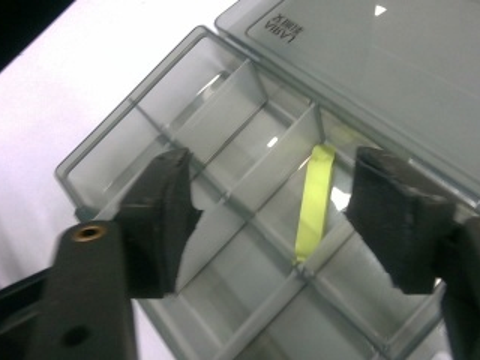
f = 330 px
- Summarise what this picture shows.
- Two black gripper fingers hover over an open, see-through compartment box with a yellow-green strip inside, on a pale surface.
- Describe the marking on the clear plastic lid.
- It has small dark printed lettering inside a faint rectangular outline.
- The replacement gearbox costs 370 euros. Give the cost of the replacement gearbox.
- 370 euros
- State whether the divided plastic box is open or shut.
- Open
- How far off is the yellow strip at (311, 203) from whoever took this picture? Roughly is fine.
- approx. 0.17 meters
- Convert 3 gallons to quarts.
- 12 quarts
